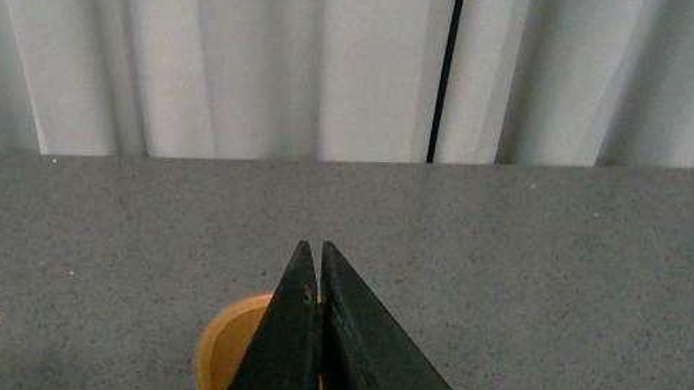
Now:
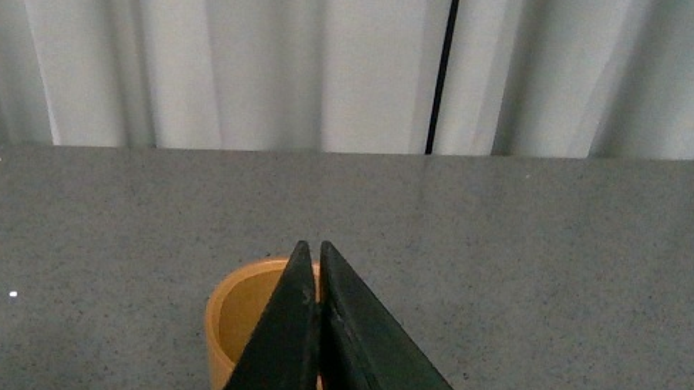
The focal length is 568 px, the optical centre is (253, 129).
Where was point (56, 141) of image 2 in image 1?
[43, 150]
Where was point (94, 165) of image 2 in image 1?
[82, 176]
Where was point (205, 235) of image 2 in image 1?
[198, 252]
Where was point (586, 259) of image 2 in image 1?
[596, 277]
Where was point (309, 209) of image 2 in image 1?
[306, 223]
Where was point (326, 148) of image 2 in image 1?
[324, 157]
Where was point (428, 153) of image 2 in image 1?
[430, 161]
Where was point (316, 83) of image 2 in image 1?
[313, 89]
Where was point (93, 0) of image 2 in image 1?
[79, 5]
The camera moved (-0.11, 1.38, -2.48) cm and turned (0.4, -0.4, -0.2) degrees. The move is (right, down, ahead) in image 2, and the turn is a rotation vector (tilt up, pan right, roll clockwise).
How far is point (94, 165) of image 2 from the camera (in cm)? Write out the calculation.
Match in image 1: (82, 176)
Lens distortion: small
With the camera's turn undone = (82, 176) rotated by (-0.4, 0.4, 0.2) degrees = (86, 179)
Disparity in y = 179 - 165 = 14 px
Pixels from centre = 179 - 129 = 50 px
Depth = (focal length * move down - pixels from centre * move ahead) / disparity = (568 * 1.38 - 50 * (-2.48)) / 14 = (783.84 - (-124)) / 14 = 907.84 / 14 = 64.8 cm
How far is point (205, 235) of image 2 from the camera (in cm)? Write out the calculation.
Match in image 1: (198, 252)
Lens distortion: small
With the camera's turn undone = (198, 252) rotated by (-0.4, 0.4, 0.2) degrees = (201, 256)
Disparity in y = 256 - 235 = 21 px
Pixels from centre = 256 - 129 = 127 px
Depth = (focal length * move down - pixels from centre * move ahead) / disparity = (568 * 1.38 - 127 * (-2.48)) / 21 = (783.84 - (-314.96)) / 21 = 1098.8 / 21 = 52.3 cm
